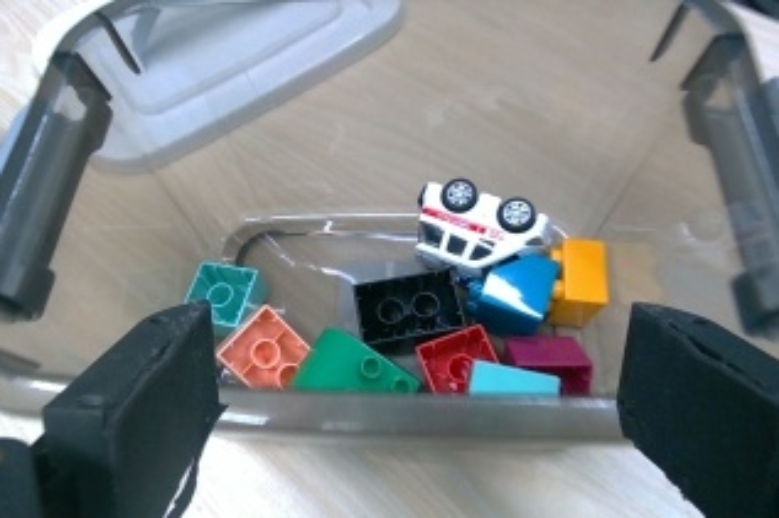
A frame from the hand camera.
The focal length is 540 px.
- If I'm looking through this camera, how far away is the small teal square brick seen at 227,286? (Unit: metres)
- About 0.264 m
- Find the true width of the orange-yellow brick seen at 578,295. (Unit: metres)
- About 0.020 m
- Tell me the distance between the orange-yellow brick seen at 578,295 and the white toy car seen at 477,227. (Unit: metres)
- About 0.054 m
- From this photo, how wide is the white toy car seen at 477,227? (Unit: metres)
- About 0.039 m
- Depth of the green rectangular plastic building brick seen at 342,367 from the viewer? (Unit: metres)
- About 0.233 m
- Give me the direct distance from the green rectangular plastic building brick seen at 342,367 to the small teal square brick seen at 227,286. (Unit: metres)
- About 0.075 m
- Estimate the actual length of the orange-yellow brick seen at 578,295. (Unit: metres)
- About 0.040 m
